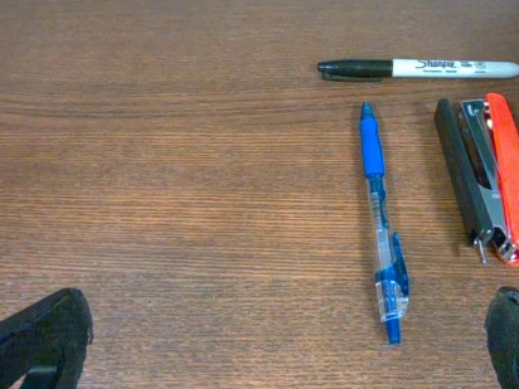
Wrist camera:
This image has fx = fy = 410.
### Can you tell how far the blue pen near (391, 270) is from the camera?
~7.9 inches

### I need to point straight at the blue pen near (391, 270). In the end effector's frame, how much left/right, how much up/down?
1.9 inches right, then 2.5 inches down

